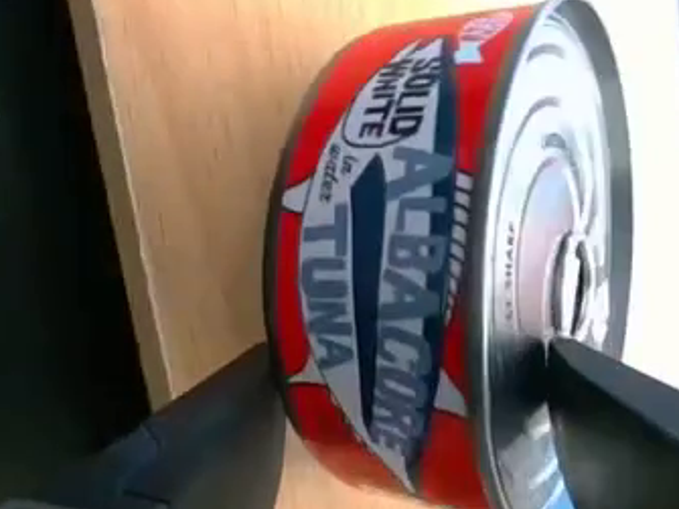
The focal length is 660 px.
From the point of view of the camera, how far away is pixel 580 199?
11.0cm

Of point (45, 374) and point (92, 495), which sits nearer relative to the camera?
point (92, 495)

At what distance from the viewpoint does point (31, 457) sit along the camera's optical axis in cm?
14.3

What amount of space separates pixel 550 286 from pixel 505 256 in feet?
0.059

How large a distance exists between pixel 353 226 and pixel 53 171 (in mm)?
86

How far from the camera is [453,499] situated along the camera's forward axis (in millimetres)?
92

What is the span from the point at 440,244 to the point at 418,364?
0.052 ft

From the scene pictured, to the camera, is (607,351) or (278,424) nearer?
(278,424)

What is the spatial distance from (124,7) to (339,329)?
0.067 m

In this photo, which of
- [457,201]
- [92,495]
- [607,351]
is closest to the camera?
[92,495]

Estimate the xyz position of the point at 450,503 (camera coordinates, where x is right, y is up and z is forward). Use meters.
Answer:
(0.016, -0.036, 0.093)

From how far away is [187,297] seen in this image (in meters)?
0.118

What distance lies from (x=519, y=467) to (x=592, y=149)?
2.29 inches

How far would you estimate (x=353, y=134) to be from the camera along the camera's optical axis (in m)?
0.091

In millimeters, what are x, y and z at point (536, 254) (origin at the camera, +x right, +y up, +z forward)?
(29, 0, 95)

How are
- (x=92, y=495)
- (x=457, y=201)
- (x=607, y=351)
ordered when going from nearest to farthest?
(x=92, y=495) → (x=457, y=201) → (x=607, y=351)

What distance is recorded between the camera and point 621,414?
78 millimetres

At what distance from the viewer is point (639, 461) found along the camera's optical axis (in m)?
0.074

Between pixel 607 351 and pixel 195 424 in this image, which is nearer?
pixel 195 424

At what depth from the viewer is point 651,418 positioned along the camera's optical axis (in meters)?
0.073

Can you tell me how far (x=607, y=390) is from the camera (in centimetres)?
8.2

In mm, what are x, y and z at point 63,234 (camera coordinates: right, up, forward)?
(-60, 4, 146)

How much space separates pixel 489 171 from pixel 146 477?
0.169 feet
